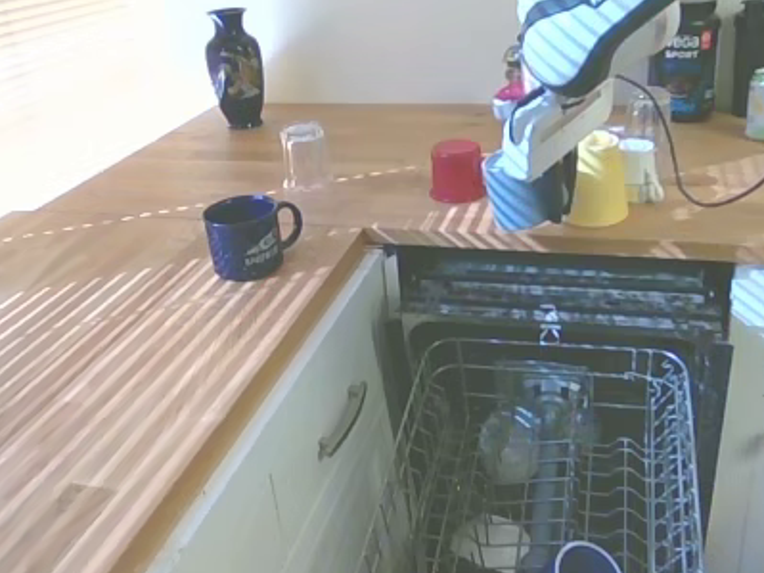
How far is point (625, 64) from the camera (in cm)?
74.5
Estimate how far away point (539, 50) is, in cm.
72.2
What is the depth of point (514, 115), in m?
0.84
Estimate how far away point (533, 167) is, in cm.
87.1
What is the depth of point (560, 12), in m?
0.70
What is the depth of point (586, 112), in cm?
93.1
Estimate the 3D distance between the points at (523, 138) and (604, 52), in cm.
17.6
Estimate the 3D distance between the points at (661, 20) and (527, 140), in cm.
18.8
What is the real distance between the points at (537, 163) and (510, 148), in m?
0.04
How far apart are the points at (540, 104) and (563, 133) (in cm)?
5.7
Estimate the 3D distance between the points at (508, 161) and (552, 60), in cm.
18.1
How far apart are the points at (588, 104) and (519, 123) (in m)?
0.13
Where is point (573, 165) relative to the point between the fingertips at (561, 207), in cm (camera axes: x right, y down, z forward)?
0.8, -5.3, -3.1
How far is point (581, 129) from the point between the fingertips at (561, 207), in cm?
11.2
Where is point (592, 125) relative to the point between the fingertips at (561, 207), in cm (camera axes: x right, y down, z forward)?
3.1, -10.3, -3.7
